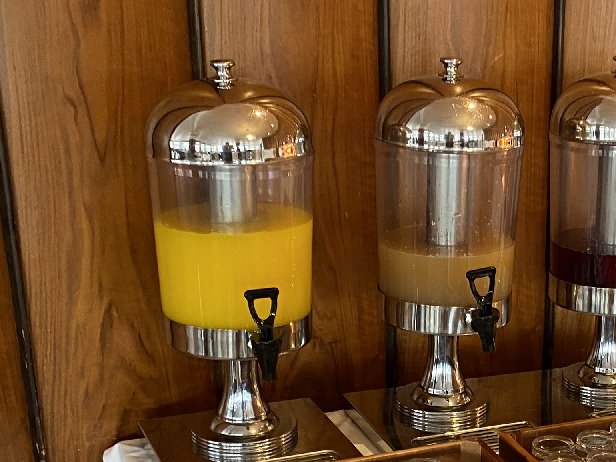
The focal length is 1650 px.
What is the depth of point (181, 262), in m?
2.044
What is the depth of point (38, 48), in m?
2.066
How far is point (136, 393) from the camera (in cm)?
228.1
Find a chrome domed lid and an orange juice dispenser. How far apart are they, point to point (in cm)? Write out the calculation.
Chrome domed lid: at (227, 123), depth ≈ 195.1 cm
Orange juice dispenser: at (232, 273), depth ≈ 203.4 cm
Offset in the image plane ≈ 17.2 cm
Depth offset = 203.4 - 195.1 = 8.3 cm
Straight-line distance = sqrt(offset in the image plane^2 + depth offset^2) = sqrt(17.2^2 + 8.3^2) = 19.1 cm
